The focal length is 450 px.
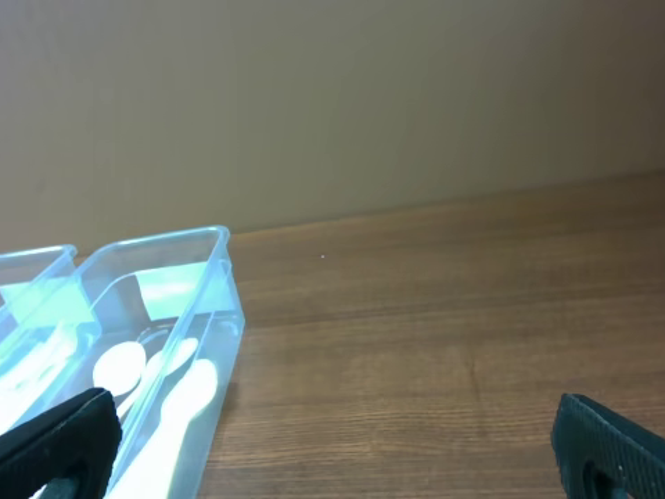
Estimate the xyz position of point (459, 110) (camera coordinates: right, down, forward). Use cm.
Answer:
(15.8, -17.4, 55.8)

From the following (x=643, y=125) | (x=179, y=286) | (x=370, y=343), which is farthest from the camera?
(x=643, y=125)

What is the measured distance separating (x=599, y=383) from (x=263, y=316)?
0.290 m

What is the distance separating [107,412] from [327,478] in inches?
8.70

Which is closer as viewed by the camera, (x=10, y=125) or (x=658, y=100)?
(x=658, y=100)

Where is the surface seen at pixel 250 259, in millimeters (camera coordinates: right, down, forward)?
(-103, 13, 562)

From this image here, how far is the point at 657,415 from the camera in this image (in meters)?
0.275

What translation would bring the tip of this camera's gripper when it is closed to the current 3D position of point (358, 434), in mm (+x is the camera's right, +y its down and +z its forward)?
(17, 91, 209)

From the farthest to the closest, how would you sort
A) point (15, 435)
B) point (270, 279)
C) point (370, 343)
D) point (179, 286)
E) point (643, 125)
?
point (643, 125), point (270, 279), point (179, 286), point (370, 343), point (15, 435)

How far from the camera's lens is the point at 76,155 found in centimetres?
60.7

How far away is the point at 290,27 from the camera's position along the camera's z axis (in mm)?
519

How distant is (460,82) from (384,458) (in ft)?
1.441

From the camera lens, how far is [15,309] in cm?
40.3

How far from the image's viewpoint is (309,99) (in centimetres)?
55.9

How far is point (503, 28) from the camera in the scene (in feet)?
1.674

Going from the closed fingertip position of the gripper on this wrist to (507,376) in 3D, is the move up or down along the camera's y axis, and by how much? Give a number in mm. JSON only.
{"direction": "down", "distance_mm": 57}

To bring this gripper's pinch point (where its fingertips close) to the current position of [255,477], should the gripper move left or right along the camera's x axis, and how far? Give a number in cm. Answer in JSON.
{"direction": "left", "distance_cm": 5.0}

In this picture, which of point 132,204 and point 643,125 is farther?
point 132,204

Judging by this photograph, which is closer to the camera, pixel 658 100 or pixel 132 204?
pixel 658 100

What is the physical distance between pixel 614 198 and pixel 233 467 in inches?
20.16

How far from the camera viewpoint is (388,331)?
1.287ft

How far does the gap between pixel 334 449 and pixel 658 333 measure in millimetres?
257

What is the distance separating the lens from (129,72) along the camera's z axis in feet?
1.809

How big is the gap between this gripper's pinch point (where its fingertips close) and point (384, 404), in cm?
24.3

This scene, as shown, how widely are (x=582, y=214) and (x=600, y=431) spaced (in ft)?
1.663

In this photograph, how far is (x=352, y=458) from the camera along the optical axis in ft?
0.946

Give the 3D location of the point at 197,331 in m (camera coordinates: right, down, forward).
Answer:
(-0.110, 0.067, 0.365)
